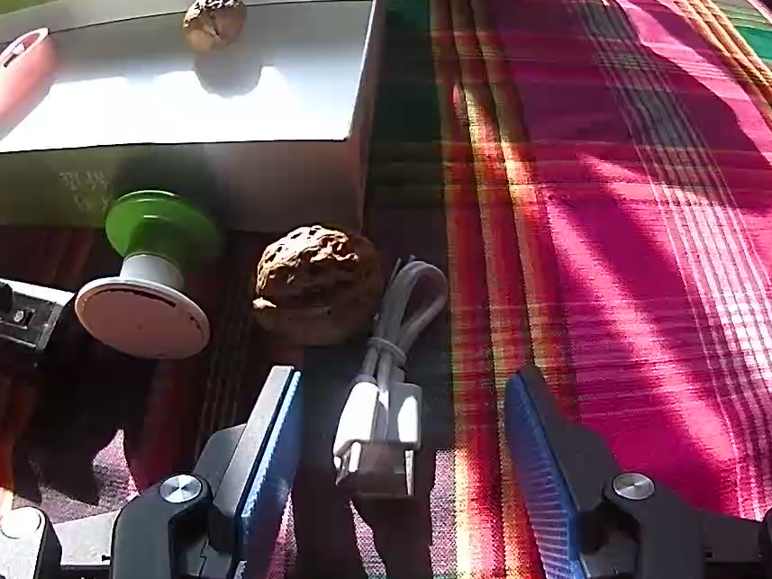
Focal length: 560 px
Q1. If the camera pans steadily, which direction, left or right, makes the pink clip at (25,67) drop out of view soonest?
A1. right

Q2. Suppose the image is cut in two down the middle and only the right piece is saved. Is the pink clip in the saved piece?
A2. no

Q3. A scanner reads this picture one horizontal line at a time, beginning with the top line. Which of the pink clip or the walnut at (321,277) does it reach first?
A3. the pink clip

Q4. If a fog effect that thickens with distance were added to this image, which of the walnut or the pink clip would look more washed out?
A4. the pink clip

